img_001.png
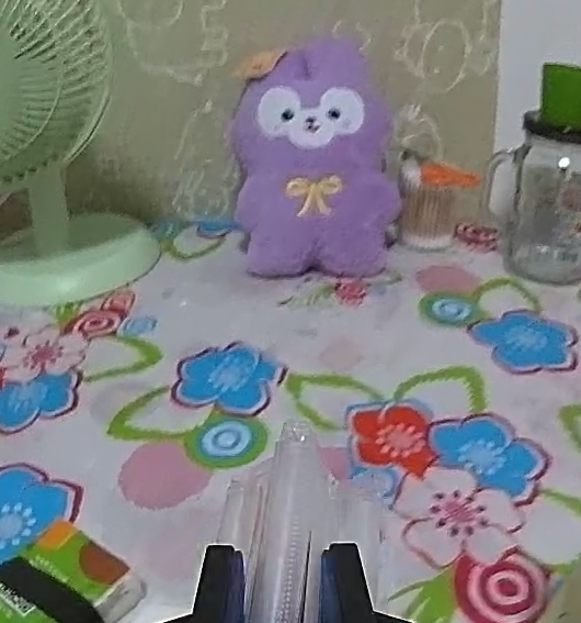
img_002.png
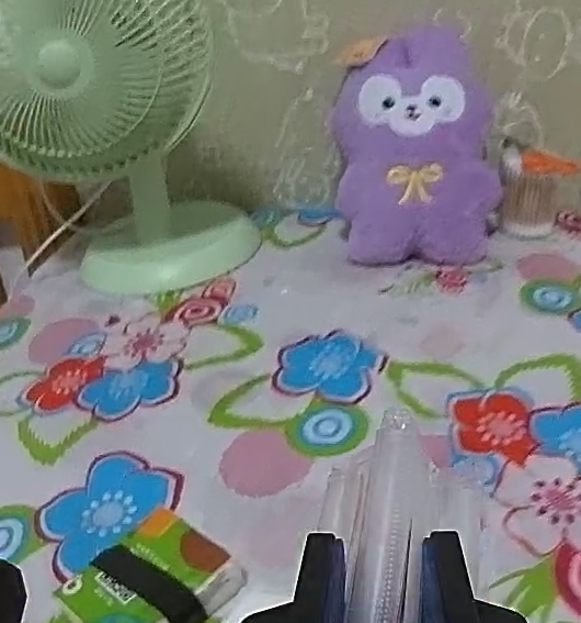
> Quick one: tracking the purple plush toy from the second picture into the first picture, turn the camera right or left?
left
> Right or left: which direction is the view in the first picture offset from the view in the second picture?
right
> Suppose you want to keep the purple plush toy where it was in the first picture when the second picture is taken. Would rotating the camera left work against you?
yes
